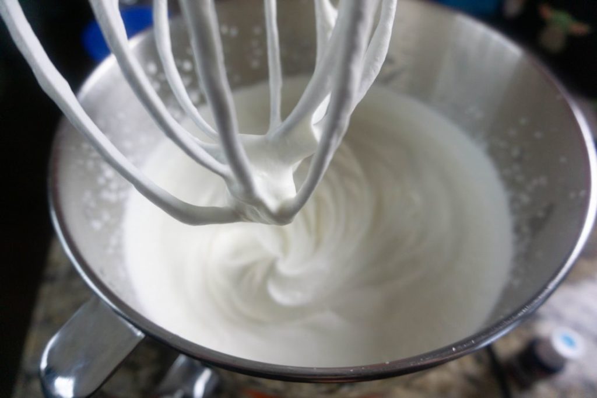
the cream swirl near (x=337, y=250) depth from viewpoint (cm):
30
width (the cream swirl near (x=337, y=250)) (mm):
165
